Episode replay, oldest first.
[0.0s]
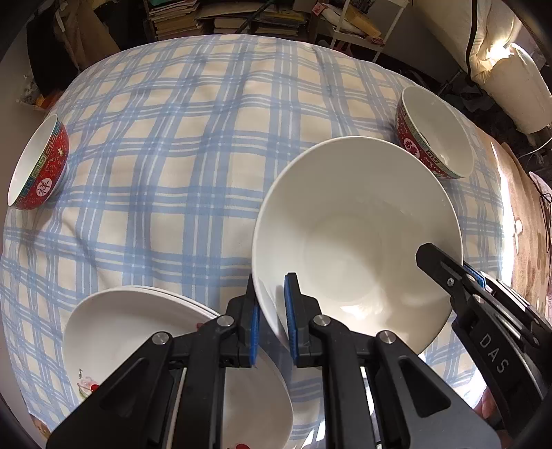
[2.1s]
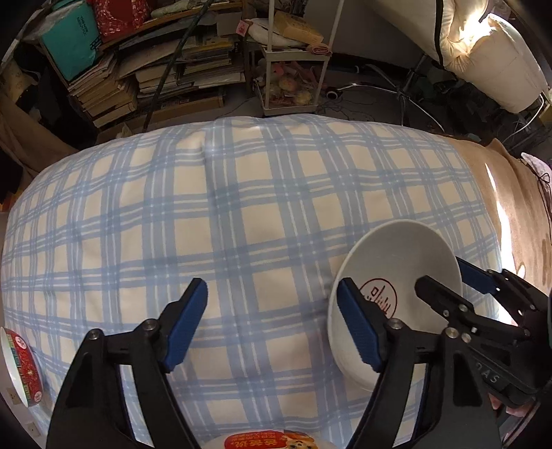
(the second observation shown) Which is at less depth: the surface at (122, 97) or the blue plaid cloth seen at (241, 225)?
The blue plaid cloth seen at (241, 225)
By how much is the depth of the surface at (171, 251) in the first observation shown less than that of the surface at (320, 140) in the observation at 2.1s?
54 millimeters
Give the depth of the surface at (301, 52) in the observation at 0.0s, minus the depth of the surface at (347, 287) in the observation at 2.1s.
118 millimeters
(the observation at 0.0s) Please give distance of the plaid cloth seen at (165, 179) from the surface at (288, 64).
Approximately 197 millimeters
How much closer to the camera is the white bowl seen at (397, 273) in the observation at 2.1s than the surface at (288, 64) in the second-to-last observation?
57 millimeters
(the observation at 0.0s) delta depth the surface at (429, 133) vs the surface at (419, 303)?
Approximately 74 millimeters
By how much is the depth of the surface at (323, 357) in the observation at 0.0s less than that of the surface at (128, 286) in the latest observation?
73 millimeters
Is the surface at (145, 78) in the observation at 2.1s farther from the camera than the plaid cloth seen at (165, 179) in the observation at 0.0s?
Yes
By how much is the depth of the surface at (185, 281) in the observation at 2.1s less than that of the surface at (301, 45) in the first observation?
79 millimeters
